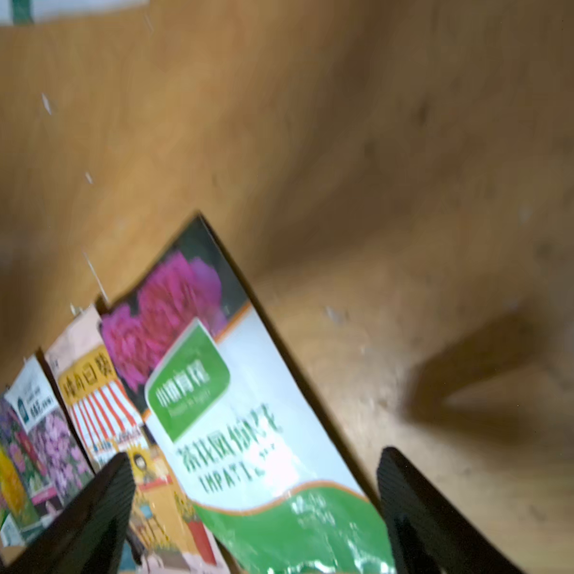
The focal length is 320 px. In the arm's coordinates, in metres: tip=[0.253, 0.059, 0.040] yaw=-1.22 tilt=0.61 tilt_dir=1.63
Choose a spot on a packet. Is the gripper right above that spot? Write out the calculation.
Packet: at (265, 479)
Spot straight below the gripper: (301, 402)
Error right in the picture ≈ -0.014 m
Error up in the picture ≈ -0.044 m
Picture right, in the arm's axes = (cos(yaw), sin(yaw)) = (cos(-1.22), sin(-1.22)) = (0.344, -0.939)
Picture up, in the arm's axes = (-sin(yaw), cos(yaw)) = (0.939, 0.344)
Move = error right · picture right + error up · picture up = -0.014 · (0.344, -0.939) + (-0.044) · (0.939, 0.344) = (-0.046, -0.002) m
Target = tip + move = (0.253, 0.059) + (-0.046, -0.002) = (0.207, 0.057) m
Distance to move = √((-0.046)² + (-0.002)²) = 0.046 m
Lined up (within 0.02 m)? 0.046 ≥ 0.02, so no
